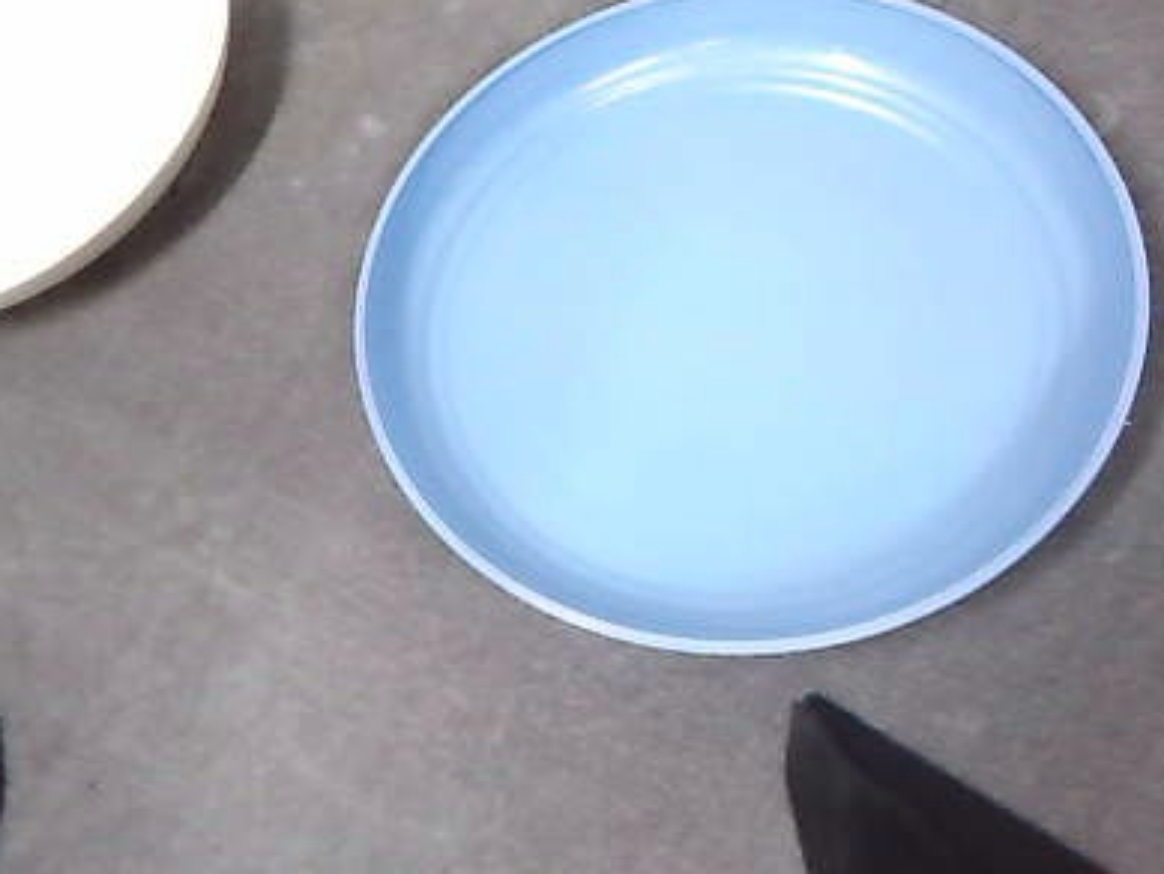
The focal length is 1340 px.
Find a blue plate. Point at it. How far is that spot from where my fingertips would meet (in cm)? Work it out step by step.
Where the fingertips would meet: pixel (405, 744), depth ≈ 12.3 cm
Blue plate: pixel (752, 291), depth ≈ 37.4 cm
Forward = object depth - fingertip depth = 37.4 - 12.3 = 25.1 cm
Right of the fingertips ≈ 9.8 cm
Down from the fingertips ≈ -6.5 cm
Straight-line distance = √(forward² + right² + down²) = √(25.1² + 9.8² + (-6.5)²) = 27.7 cm
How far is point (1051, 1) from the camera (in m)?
0.394
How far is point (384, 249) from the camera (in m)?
0.386
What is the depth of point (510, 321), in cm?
38.6
